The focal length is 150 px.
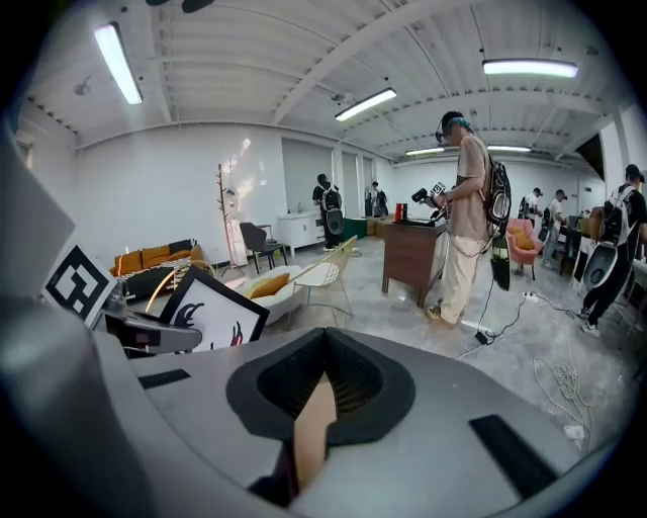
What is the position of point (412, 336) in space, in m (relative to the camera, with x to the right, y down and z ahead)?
(0.647, 0.619, 0.950)

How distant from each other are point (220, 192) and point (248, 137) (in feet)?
4.66

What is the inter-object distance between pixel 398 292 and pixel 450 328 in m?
0.64

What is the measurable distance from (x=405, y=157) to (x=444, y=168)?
1387mm

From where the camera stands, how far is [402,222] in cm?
129.0

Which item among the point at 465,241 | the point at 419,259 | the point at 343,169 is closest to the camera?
the point at 465,241

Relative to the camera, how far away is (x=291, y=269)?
1.61 m

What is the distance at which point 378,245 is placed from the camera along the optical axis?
338.4 centimetres

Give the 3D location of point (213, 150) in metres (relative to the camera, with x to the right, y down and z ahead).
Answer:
(-2.000, -1.838, 2.084)

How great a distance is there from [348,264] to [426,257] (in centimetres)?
134.9

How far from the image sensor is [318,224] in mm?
3260

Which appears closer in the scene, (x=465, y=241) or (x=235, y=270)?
(x=465, y=241)

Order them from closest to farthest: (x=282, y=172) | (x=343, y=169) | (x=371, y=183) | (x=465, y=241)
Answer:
1. (x=465, y=241)
2. (x=282, y=172)
3. (x=343, y=169)
4. (x=371, y=183)

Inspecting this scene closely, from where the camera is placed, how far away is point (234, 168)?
93.94 inches

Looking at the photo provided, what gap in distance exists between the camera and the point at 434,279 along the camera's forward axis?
1337 millimetres

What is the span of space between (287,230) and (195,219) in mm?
1706

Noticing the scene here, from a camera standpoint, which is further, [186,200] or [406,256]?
[186,200]

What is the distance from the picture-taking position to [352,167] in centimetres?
420.6

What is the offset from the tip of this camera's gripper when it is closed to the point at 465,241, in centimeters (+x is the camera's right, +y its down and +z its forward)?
(89.7, -12.3, 65.9)

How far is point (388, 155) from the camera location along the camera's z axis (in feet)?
14.80

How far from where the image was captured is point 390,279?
5.941ft

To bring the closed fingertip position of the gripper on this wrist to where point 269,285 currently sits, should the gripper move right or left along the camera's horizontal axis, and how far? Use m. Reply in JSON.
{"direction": "left", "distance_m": 0.467}

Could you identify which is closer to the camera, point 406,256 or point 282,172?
point 406,256

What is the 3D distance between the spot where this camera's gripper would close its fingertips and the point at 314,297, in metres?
1.51

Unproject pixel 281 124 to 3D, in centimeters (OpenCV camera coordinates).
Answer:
(-88.8, -260.9, 253.4)

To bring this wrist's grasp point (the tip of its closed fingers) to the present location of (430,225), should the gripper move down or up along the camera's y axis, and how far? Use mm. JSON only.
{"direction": "up", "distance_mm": 279}

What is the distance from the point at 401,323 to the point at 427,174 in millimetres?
5029
